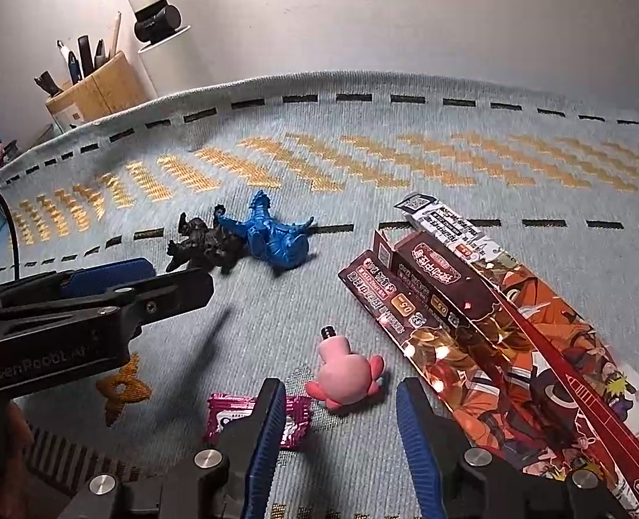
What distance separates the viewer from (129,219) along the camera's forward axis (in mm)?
236

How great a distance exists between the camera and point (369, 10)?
0.241 metres

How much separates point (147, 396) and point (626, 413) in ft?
0.682

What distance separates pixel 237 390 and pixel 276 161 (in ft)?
0.490

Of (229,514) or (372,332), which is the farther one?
(372,332)

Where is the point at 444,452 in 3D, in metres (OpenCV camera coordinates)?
(0.030, 0.046, 0.074)

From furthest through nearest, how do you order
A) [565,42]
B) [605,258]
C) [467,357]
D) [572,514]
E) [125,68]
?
1. [125,68]
2. [565,42]
3. [605,258]
4. [467,357]
5. [572,514]

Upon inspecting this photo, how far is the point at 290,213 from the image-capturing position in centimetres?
21.7

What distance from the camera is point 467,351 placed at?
121 mm

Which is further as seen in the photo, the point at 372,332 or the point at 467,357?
the point at 372,332

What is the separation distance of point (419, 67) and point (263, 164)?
156 mm

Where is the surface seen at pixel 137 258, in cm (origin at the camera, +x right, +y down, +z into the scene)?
(-11.2, -0.3, 20.5)

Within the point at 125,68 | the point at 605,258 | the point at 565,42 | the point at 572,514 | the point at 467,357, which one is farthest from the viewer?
the point at 125,68

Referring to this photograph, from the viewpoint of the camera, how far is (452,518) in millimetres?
56

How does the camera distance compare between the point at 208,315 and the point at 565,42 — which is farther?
the point at 565,42

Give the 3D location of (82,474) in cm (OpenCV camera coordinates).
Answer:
(-12.6, 10.7, 13.5)

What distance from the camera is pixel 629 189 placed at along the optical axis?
16.9 cm

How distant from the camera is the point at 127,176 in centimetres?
28.8

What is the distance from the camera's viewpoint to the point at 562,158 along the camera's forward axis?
200 millimetres

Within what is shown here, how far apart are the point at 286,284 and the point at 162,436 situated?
3.80 inches

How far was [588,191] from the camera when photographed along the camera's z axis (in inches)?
6.91

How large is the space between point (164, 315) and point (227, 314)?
4.1 cm

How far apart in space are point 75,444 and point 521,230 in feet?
0.879
